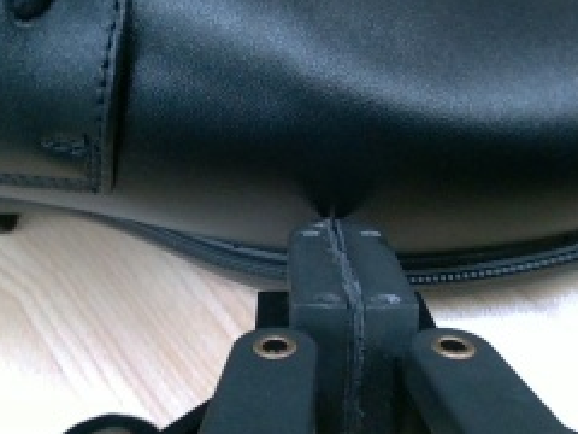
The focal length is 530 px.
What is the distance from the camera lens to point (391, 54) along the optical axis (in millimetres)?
87

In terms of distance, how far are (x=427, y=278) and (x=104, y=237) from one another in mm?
98

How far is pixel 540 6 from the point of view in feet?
0.29

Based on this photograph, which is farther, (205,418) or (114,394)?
(114,394)

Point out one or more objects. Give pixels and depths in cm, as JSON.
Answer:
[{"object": "leather", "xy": [408, 92], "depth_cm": 8.5}]

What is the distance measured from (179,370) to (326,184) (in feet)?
0.24

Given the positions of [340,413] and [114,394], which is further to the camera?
[114,394]

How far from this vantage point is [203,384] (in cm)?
13.3

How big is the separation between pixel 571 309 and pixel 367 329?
0.246 feet

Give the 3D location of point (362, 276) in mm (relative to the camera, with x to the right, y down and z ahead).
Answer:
(12, 9, 82)

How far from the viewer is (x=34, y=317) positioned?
150mm

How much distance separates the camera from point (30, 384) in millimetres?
142

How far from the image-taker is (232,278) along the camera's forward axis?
0.466 feet

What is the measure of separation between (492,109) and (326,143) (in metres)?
0.03

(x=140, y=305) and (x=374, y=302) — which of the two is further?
(x=140, y=305)

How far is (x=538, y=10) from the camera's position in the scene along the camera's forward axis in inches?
3.52

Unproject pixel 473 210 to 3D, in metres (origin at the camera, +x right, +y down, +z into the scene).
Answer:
(0.037, -0.001, 0.105)

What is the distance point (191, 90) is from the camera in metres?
0.09
